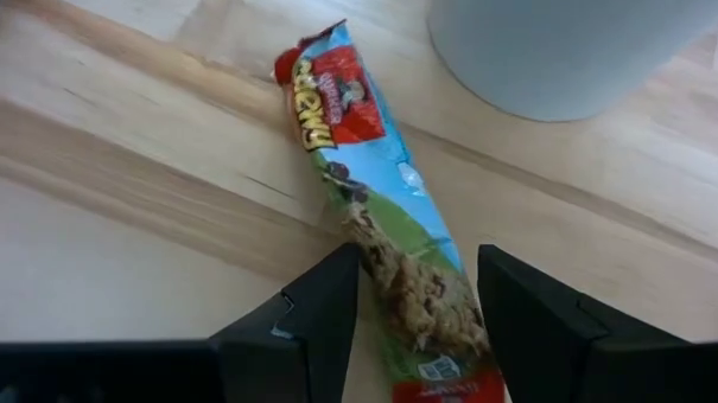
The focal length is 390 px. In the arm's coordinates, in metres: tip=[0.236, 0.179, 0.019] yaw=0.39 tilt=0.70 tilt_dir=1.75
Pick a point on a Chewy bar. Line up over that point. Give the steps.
Chewy bar: pixel (433, 337)
Where the gripper would land: (418, 260)
Error right in the picture: about 0.002 m
Error up in the picture: about -0.020 m
Picture right, in the arm's axes = (cos(yaw), sin(yaw)) = (cos(0.39), sin(0.39)) = (0.925, 0.380)
Picture up, in the arm's axes = (-sin(yaw), cos(yaw)) = (-0.380, 0.925)
Move = error right * picture right + error up * picture up = 0.002 * (0.925, 0.380) + (-0.020) * (-0.380, 0.925) = (0.009, -0.018) m
New position = tip + move = (0.236, 0.179) + (0.009, -0.018) = (0.245, 0.161) m
Distance to move = sqrt(0.009^2 + (-0.018)^2) = 0.02012 m
Lined up before the move (within 0.02 m)? 0.02012 >= 0.02, so no
